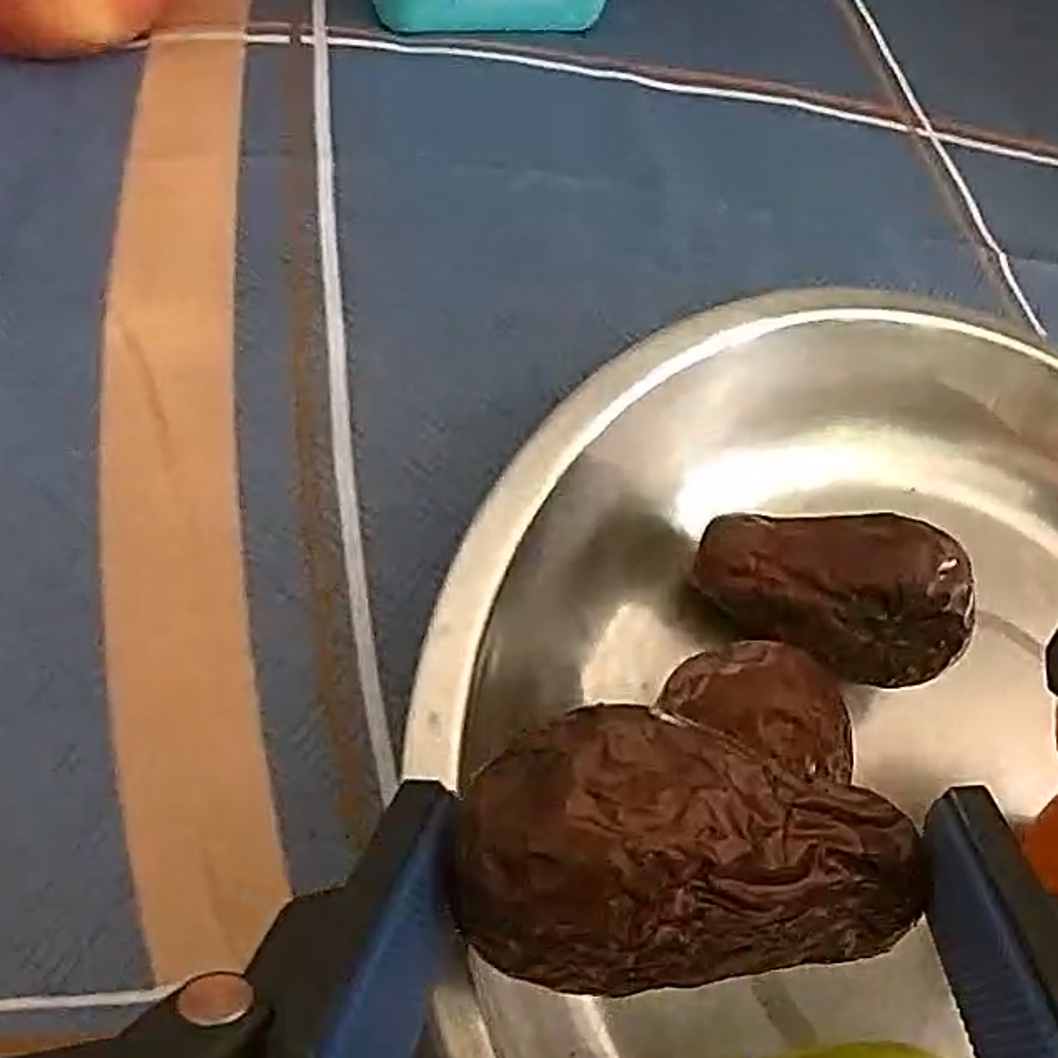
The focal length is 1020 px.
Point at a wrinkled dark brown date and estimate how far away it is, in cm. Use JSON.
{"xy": [624, 852], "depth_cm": 9.9}
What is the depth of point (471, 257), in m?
0.208
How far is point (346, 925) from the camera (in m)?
0.085
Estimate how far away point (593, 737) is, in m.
0.109
